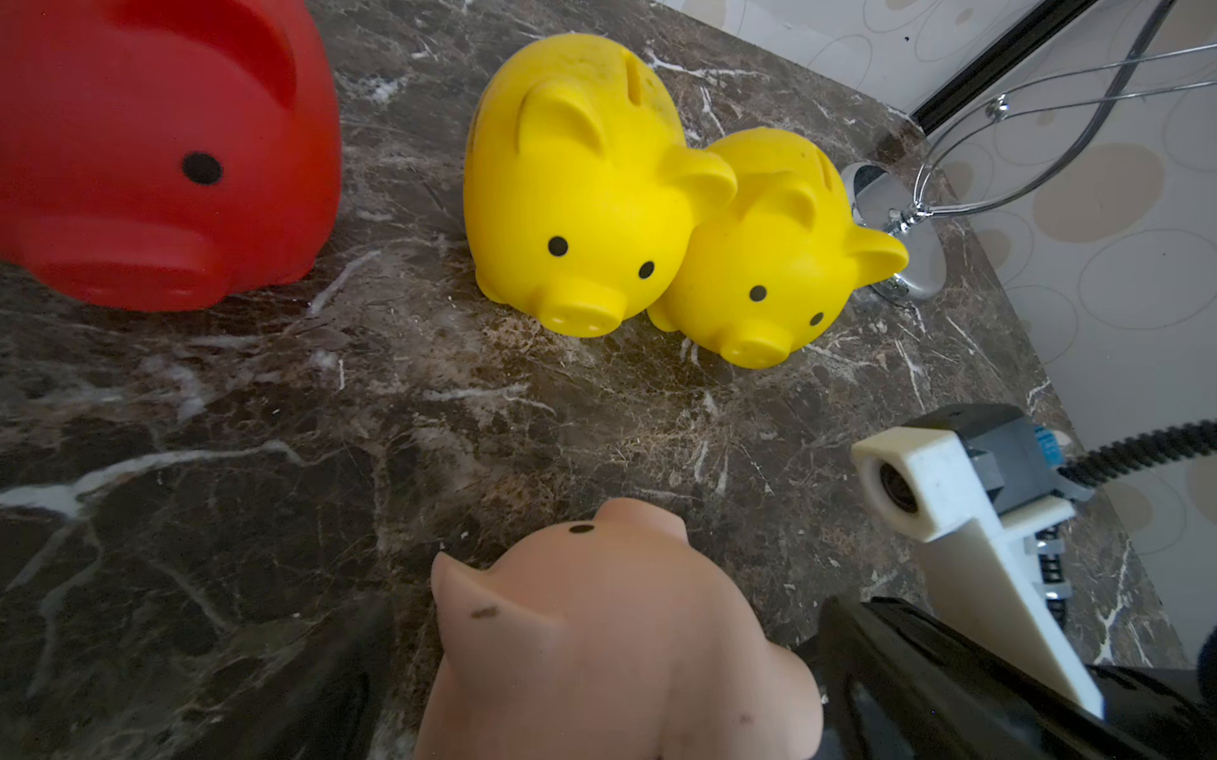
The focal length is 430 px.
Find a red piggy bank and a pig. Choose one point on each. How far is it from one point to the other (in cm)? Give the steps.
Red piggy bank: pixel (171, 140), depth ≈ 10.0 cm
Pig: pixel (589, 188), depth ≈ 14.6 cm
Offset across the image ≈ 9.8 cm
Depth offset = 14.6 - 10.0 = 4.6 cm
Distance = sqrt(offset across the image^2 + depth offset^2) = sqrt(9.8^2 + 4.6^2) = 10.8 cm
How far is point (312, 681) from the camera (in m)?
0.069
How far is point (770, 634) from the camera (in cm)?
22.5
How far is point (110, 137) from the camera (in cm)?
9.5
